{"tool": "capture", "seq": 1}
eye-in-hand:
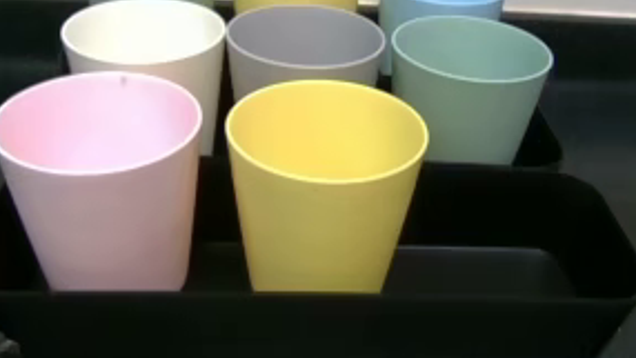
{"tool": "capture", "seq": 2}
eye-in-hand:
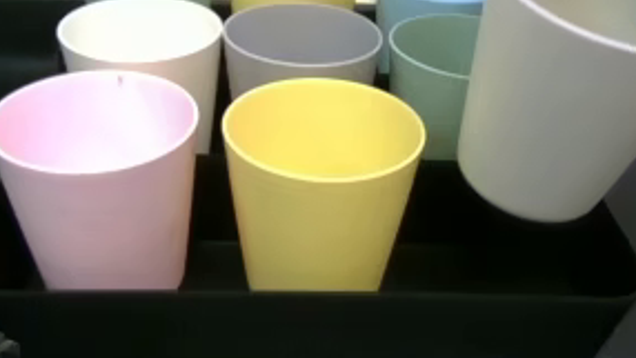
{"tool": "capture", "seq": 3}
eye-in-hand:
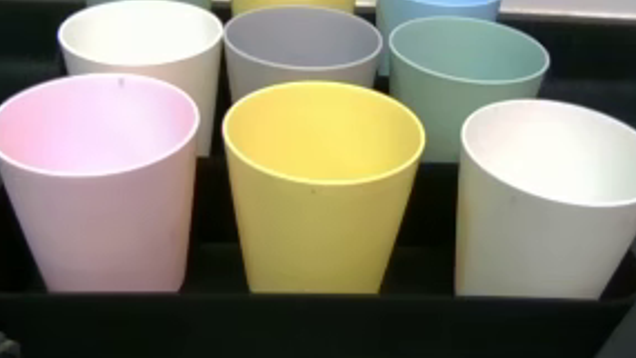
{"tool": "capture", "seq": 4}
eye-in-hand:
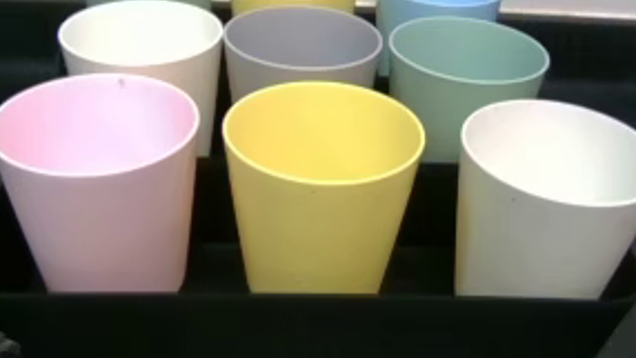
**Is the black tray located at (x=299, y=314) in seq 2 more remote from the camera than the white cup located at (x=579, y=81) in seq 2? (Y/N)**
Y

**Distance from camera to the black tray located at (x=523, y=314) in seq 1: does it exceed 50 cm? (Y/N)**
N

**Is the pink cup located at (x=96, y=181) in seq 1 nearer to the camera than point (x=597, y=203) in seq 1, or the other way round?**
the pink cup located at (x=96, y=181) in seq 1

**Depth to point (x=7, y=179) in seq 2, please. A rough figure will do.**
25 cm

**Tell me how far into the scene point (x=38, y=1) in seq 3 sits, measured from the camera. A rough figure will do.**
47 cm

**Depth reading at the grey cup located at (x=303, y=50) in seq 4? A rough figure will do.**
37 cm

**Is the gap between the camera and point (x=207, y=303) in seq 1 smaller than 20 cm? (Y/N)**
N

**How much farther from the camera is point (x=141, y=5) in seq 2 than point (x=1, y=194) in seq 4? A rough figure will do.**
6 cm

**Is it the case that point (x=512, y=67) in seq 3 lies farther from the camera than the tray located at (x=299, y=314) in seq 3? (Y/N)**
Y

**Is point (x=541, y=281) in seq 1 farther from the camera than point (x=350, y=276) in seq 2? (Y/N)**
Y

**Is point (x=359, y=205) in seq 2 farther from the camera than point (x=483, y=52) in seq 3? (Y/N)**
N

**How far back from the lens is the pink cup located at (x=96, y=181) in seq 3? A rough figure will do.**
24 cm

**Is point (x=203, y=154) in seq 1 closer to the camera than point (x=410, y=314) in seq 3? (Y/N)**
N

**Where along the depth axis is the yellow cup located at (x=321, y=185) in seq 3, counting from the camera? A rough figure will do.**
24 cm

